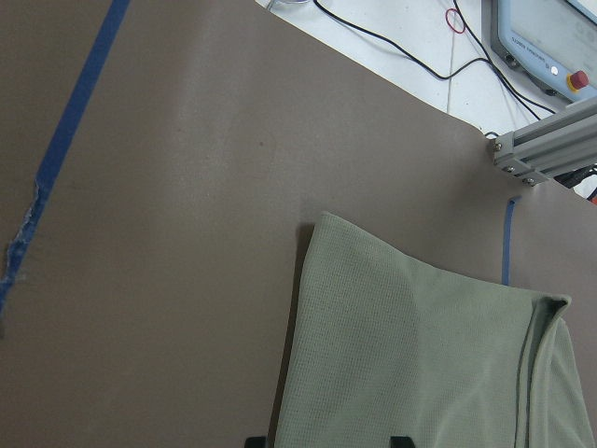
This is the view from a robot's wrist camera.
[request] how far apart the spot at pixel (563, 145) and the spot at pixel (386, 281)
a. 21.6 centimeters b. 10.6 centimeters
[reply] a
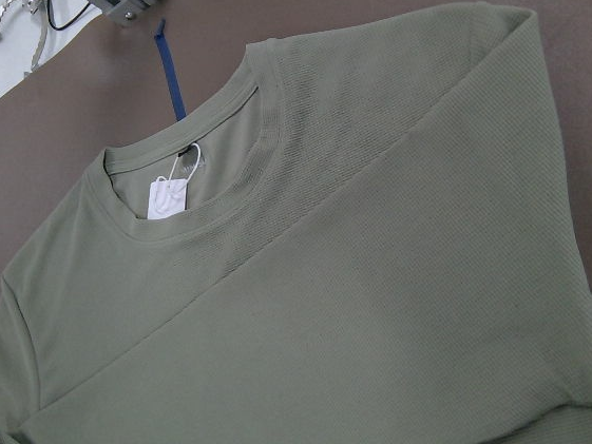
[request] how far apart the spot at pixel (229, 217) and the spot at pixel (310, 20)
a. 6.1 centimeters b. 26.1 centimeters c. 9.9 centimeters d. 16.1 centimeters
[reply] d
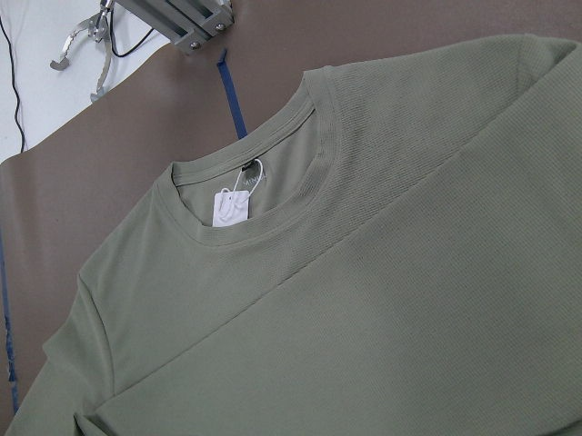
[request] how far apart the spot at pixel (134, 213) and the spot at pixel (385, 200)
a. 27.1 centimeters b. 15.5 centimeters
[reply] a
